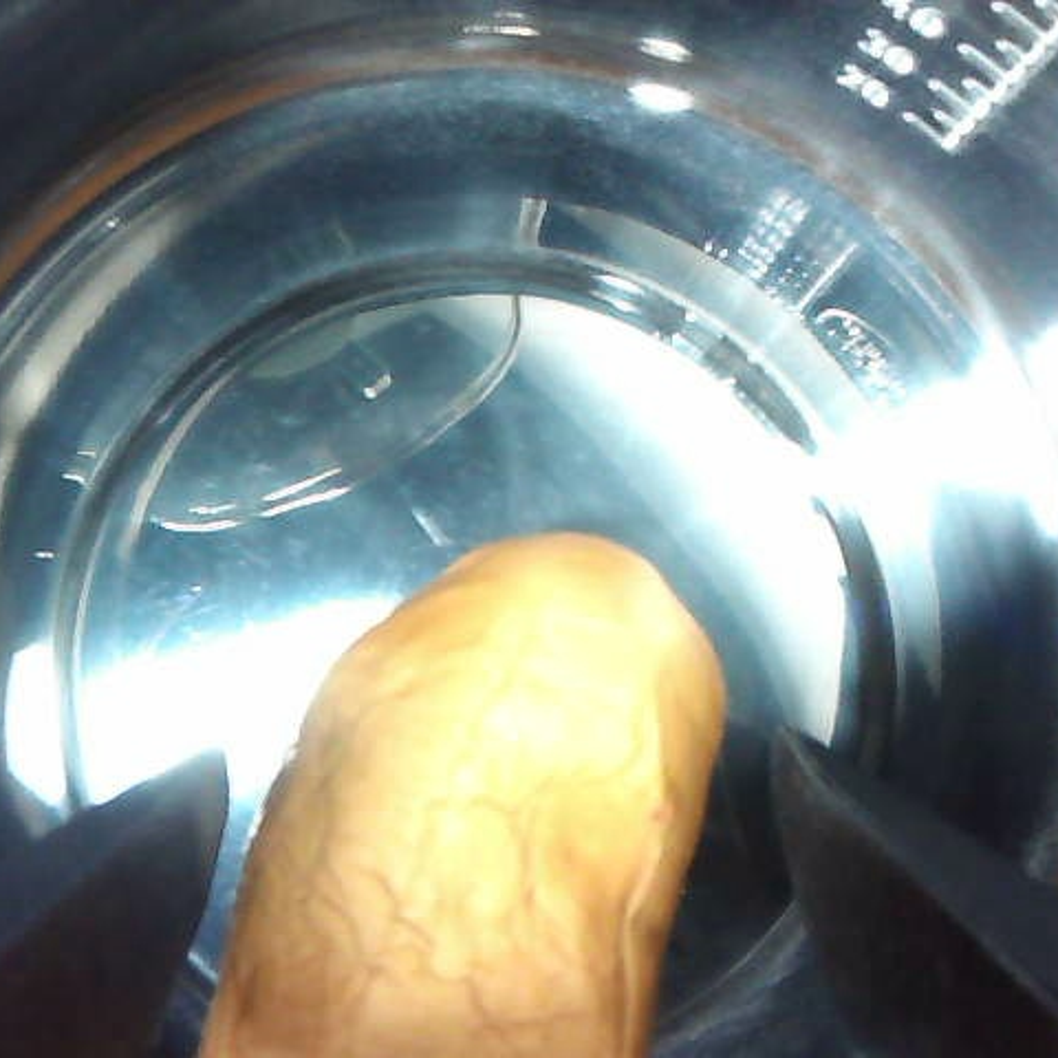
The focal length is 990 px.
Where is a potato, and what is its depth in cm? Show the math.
Pixel: (470, 858)
Opposite edges: (288, 769), (686, 867)
Apparent span = sqrt((686 - 288)**2 + (867 - 769)**2) = 410 px
True span ~ 4.2 cm
Distance from the camera = focal length * true span / apparent span = 990 * 4.2 / 410 = 10.1 cm
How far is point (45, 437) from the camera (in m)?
0.16
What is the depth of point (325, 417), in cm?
17.3
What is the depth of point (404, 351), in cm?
17.2
